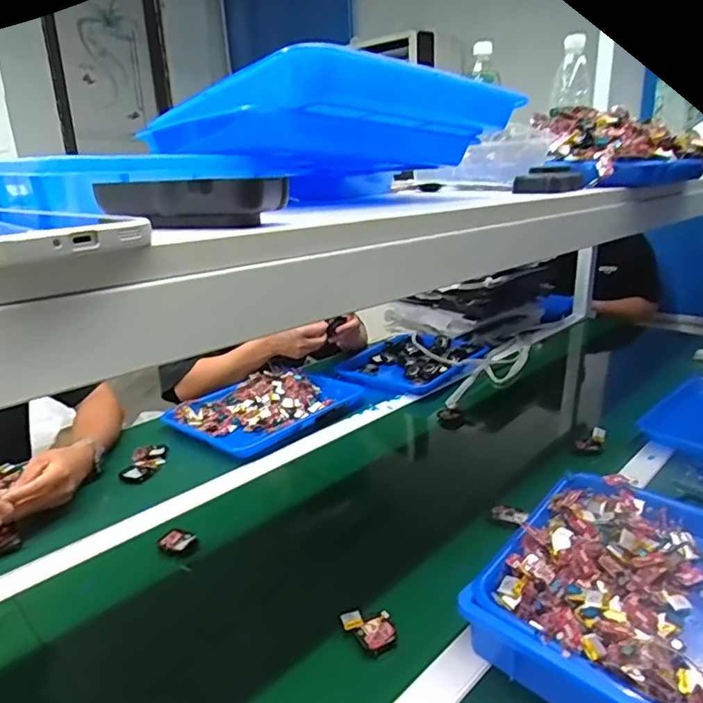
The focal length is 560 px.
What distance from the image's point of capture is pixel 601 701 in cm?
42.9

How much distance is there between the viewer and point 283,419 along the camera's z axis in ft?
3.344

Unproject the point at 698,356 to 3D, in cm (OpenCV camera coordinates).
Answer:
(83.5, 1.1, 133.7)

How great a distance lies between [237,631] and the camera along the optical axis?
0.826 meters

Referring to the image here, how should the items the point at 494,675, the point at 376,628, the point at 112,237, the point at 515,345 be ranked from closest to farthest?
the point at 112,237
the point at 494,675
the point at 376,628
the point at 515,345

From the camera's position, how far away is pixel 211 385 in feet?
3.951

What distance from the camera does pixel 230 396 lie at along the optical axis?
1076 mm

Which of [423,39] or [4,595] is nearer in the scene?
[4,595]

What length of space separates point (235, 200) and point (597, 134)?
0.576 meters

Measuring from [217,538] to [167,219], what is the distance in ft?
4.135

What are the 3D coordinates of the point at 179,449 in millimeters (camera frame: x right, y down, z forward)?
(-290, 164, 935)

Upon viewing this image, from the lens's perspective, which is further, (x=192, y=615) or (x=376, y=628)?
(x=192, y=615)

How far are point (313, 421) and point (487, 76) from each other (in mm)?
645

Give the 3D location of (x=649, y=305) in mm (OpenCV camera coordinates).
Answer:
(1155, -179, 2150)

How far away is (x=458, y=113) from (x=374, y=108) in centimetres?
8.2

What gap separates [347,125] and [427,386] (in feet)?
2.343

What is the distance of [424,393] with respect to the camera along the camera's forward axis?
3.622ft

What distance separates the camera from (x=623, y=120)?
69.9cm

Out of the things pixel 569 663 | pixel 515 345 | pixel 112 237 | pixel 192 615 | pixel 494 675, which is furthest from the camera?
pixel 515 345

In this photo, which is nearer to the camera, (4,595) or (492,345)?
(4,595)

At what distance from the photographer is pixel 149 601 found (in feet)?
2.794

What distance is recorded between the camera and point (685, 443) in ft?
2.818

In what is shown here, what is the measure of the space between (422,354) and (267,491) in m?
0.564
